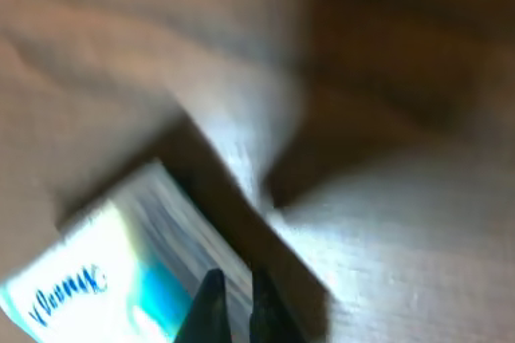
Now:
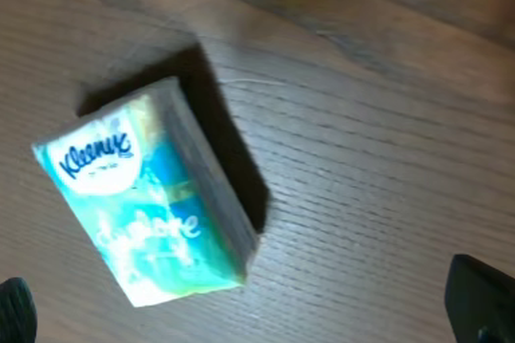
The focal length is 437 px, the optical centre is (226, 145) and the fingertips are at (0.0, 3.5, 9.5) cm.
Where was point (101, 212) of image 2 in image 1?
out of view
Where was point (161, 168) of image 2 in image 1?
[153, 301]
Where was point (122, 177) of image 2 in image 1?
[106, 320]
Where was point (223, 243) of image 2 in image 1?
out of view
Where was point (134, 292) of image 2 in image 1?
out of view
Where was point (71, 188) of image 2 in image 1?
[48, 340]
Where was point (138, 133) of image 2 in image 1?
[117, 260]
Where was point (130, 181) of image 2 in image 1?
[118, 324]
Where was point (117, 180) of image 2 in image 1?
[100, 324]
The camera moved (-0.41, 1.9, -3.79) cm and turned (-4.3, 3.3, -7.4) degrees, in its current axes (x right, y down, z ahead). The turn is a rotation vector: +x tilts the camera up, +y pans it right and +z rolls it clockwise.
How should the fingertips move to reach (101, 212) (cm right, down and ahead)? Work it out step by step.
In image 1: out of view, so can't triangulate
Depth by eye ≈ 14.8 cm
Right of the camera = (x - centre x) × depth / focal length = (101 - 226) × 14.8 / 437 = -4.2 cm
Down from the camera = (y - centre y) × depth / focal length = (212 - 145) × 14.8 / 437 = 2.3 cm
From the fingertips = (right, down, depth) - fingertips = (-4.2, 2.3, 14.8) - (0.0, 3.5, 9.5) = (-4.2, -1.2, 5.3) cm
Between the fingers? no
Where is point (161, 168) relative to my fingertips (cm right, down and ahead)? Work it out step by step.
In image 1: (153, 301)
Lens distortion: small
Corrected for the turn = (153, 301) rotated by (4.3, -3.3, 7.4) degrees = (112, 255)
Disparity in y = 255 - 168 = 87 px
Pixels from centre = 255 - 145 = 110 px
Depth = (focal length × move down - pixels from centre × move ahead) / disparity = (437 × 1.9 - 110 × (-3.79)) / 87 = (830.3 - (-416.9)) / 87 = 1247.2 / 87 = 14.3 cm
Right of the camera = (x - centre x) × depth / focal length = (161 - 226) × 14.3 / 437 = -2.1 cm
Down from the camera = (y - centre y) × depth / focal length = (168 - 145) × 14.3 / 437 = 0.8 cm
From the fingertips = (right, down, depth) - fingertips = (-2.1, 0.8, 14.3) - (0.0, 3.5, 9.5) = (-2.1, -2.7, 4.8) cm
Between the fingers? no
